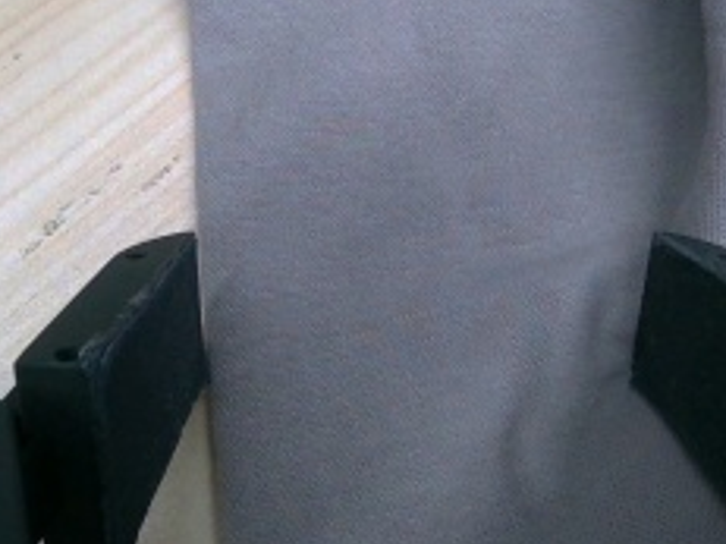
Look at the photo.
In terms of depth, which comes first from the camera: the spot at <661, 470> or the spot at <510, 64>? the spot at <661, 470>
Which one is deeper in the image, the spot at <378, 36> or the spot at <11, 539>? the spot at <378, 36>
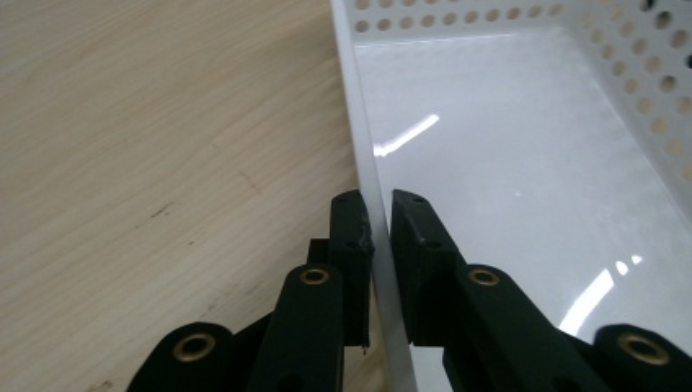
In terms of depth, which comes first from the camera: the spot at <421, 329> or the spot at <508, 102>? the spot at <421, 329>
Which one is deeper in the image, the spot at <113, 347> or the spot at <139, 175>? the spot at <139, 175>
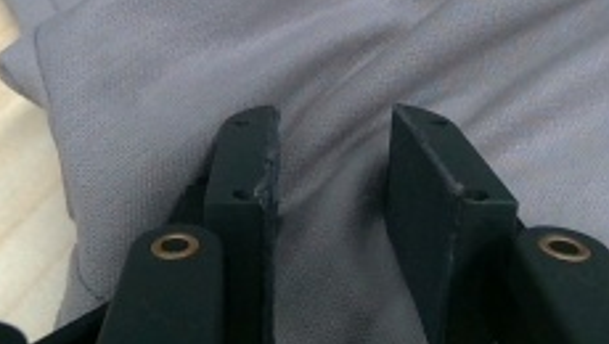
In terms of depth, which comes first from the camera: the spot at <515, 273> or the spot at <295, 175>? the spot at <515, 273>
